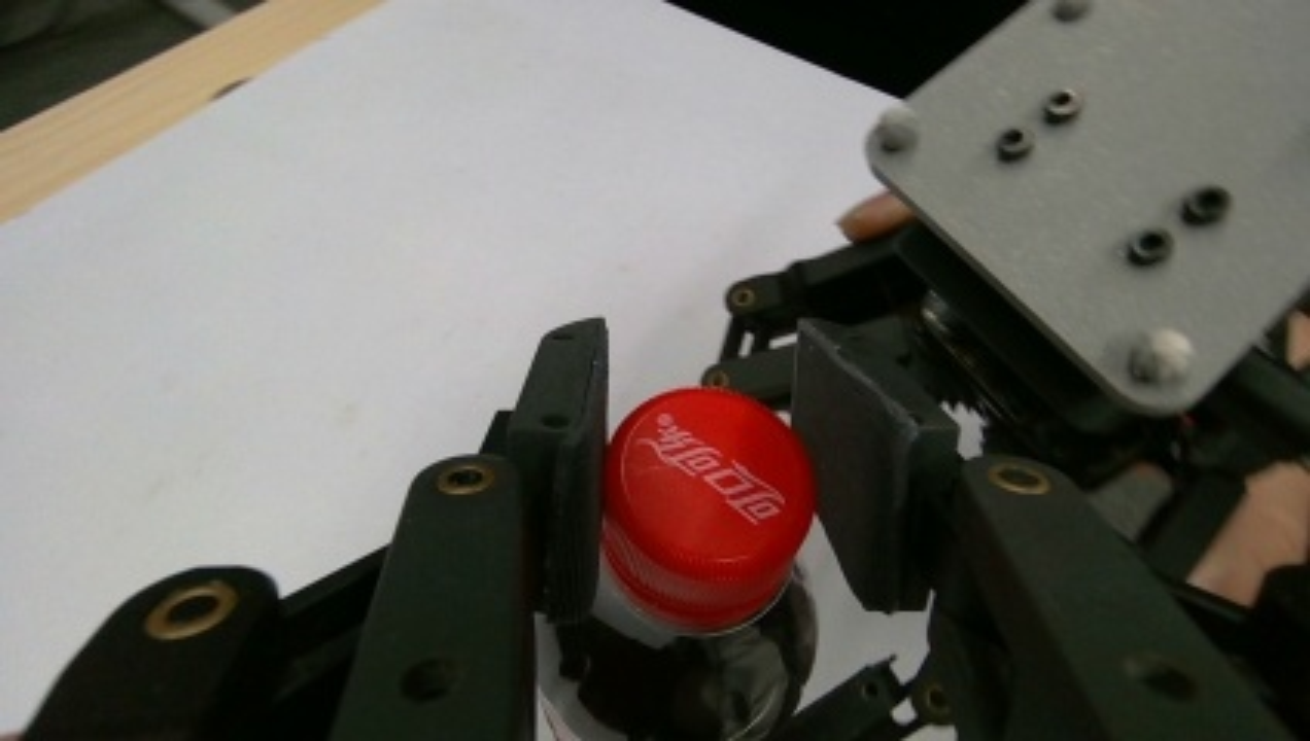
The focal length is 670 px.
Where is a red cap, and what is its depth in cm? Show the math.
Pixel: (705, 464)
Edge pixels: (608, 507), (811, 515)
Span in the image = √((811 − 608)² + (515 − 507)²) = 203 px
True span ≈ 2.6 cm
Depth = focal length × true span / span in the image = 670 × 2.6 / 203 = 8.6 cm
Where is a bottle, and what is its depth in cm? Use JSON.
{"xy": [684, 665], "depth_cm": 12.1}
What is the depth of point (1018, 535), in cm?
6.4
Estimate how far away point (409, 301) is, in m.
0.329
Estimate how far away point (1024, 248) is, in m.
0.092
